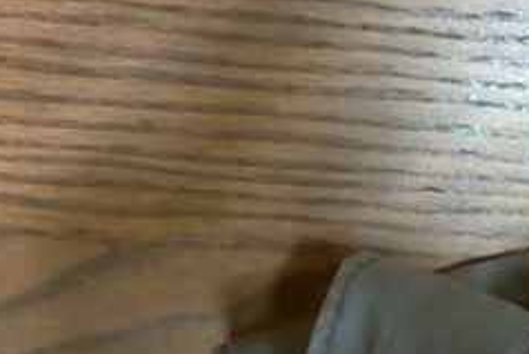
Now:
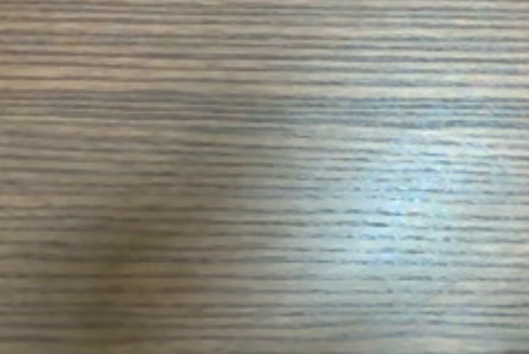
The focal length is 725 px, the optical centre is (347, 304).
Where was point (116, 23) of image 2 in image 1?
out of view
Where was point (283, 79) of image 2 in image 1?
out of view
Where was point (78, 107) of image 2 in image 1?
out of view
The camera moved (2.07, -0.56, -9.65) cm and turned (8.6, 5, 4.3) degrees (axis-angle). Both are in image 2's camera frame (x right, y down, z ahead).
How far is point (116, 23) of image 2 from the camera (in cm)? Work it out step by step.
In image 1: out of view, so can't triangulate
Depth: about 23.5 cm
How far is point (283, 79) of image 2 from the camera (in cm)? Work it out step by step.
In image 1: out of view, so can't triangulate
Depth: about 24.2 cm
